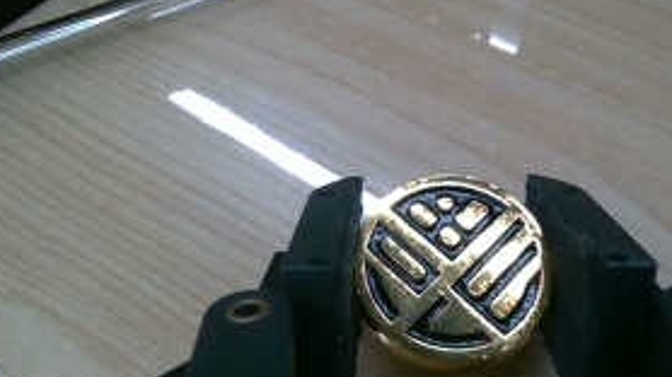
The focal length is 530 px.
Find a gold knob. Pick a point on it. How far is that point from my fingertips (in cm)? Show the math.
Where the fingertips would meet: pixel (439, 221), depth ≈ 11.2 cm
Gold knob: pixel (453, 286), depth ≈ 8.0 cm
Forward = object depth − fingertip depth = 8.0 − 11.2 = -3.2 cm
Right of the fingertips ≈ 0.0 cm
Down from the fingertips ≈ 0.7 cm
Straight-line distance = √(forward² + right² + down²) = √((-3.2)² + 0.0² + 0.7²) = 3.3 cm
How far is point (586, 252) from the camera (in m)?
0.073
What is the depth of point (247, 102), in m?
0.144
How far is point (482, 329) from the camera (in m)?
0.077
